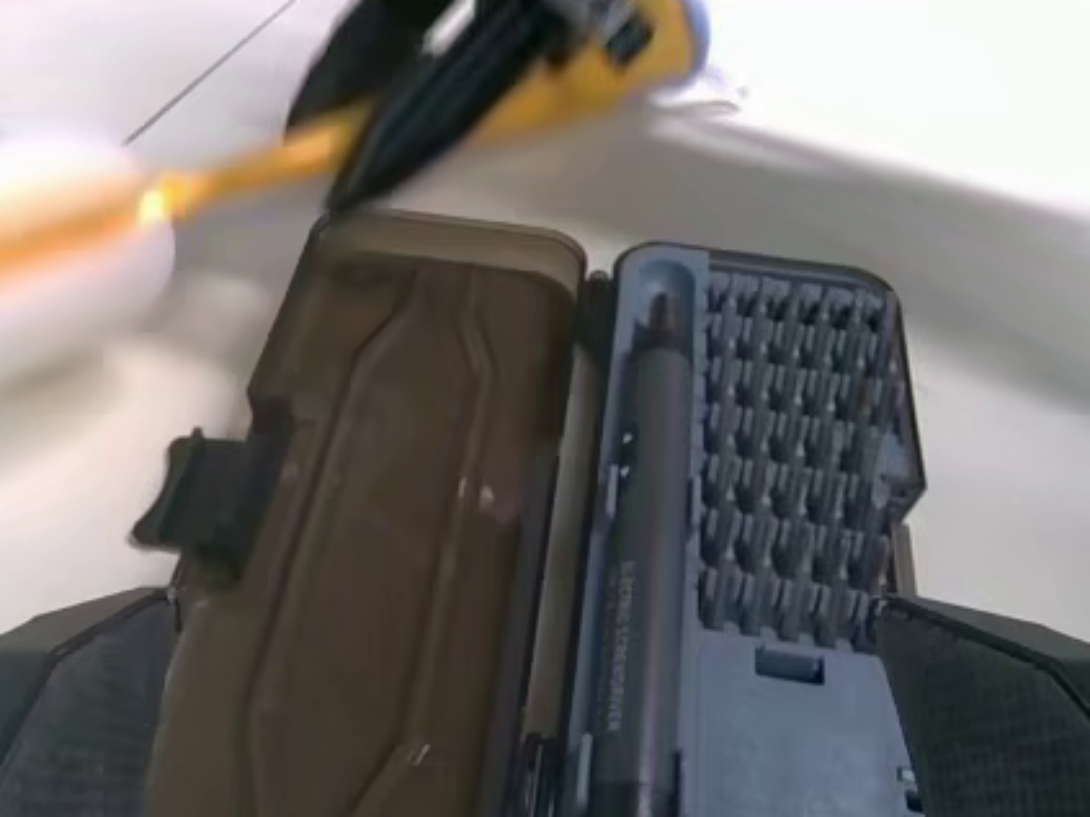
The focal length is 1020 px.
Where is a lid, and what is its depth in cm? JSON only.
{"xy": [362, 539], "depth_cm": 23.7}
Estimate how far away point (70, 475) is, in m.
0.261
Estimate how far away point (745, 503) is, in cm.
24.3
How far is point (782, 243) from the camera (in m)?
0.314
